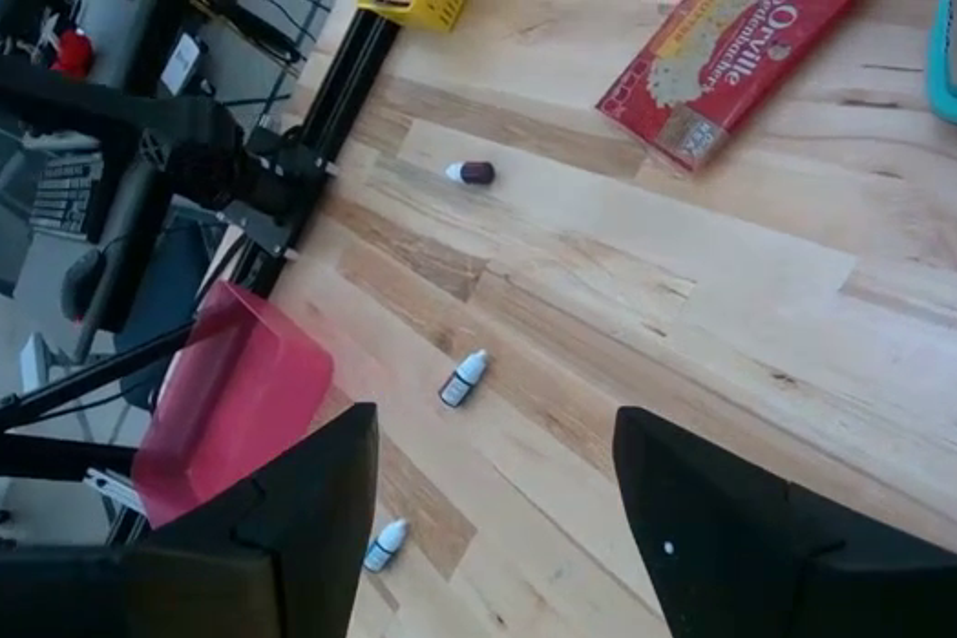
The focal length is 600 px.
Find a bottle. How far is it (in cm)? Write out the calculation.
Position in the image: (468, 373)
Edges: (447, 402), (485, 351)
Span in pixels = √((485 - 447)² + (402 - 351)²) = 64 px
Actual span ≈ 4.8 cm
Depth = focal length × actual span / span in pixels = 600 × 4.8 / 64 = 45.0 cm
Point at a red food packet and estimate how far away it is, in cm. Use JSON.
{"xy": [731, 42], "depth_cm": 37.1}
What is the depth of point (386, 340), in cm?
54.3
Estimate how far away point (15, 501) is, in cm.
369.7
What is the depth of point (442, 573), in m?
0.433
